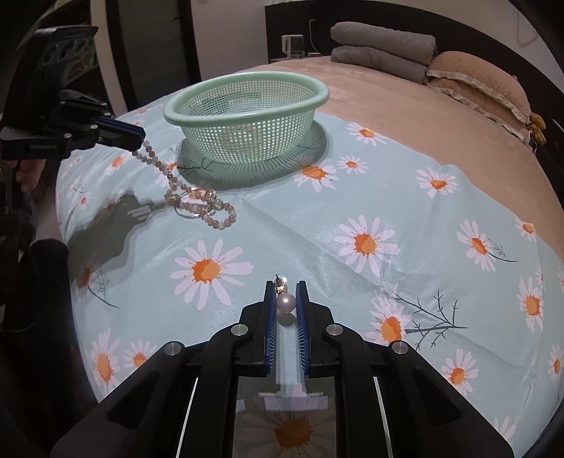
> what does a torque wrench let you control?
how tightly a bolt or nut is turned
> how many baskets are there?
there is one basket.
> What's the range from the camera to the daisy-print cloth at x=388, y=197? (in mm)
203 mm
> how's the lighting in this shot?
fairly dim indoor light with soft shadows
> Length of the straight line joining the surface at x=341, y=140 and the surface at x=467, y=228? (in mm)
201 mm
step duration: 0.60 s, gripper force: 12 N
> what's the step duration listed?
the step duration is 0.60 s.
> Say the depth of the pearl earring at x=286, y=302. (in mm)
118 mm
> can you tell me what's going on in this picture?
a black gripper is closing around a small pearly piece of jewelry on a flowery light blue cloth, while another black gripper at the left holds a beaded strand near a green basket.
